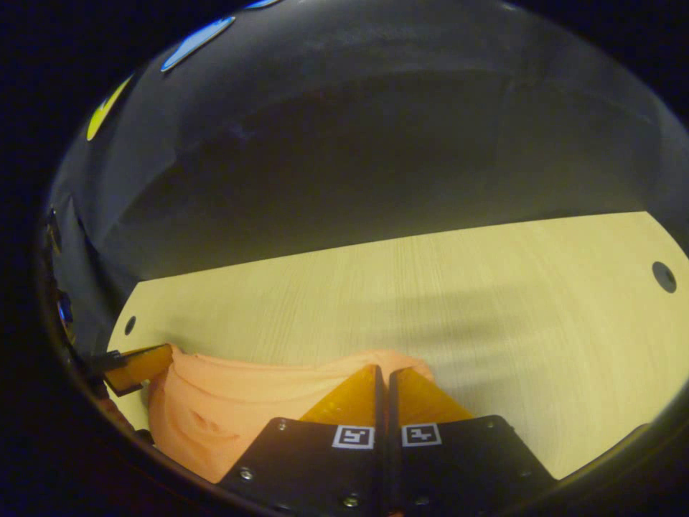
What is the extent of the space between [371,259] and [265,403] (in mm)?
222

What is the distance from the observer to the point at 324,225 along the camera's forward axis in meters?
0.30

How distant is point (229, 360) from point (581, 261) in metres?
0.44

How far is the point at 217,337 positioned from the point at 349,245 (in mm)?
241

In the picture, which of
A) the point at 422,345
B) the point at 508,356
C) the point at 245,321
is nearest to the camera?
the point at 508,356

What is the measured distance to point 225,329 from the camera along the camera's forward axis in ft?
0.90

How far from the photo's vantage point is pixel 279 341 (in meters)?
0.23

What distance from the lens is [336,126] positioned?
19.5cm

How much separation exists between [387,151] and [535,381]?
0.27m

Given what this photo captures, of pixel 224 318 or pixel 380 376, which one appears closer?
pixel 380 376

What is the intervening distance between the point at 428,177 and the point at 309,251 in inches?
8.08

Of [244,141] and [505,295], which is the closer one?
[505,295]

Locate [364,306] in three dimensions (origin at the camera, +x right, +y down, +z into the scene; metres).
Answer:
(0.020, 0.057, 0.233)

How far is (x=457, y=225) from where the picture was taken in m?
0.27

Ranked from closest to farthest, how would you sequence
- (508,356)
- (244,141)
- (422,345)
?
(508,356)
(422,345)
(244,141)

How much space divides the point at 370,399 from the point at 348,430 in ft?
0.11

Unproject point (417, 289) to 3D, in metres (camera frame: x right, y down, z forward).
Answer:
(0.075, 0.036, 0.228)

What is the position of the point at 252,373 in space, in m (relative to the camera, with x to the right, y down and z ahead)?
(-0.101, 0.131, 0.197)

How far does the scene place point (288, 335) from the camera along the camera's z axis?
0.765ft

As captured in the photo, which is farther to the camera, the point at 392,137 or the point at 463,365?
the point at 392,137

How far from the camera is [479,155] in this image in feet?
0.62

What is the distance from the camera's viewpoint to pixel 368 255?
0.29m

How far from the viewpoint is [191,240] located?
361 mm
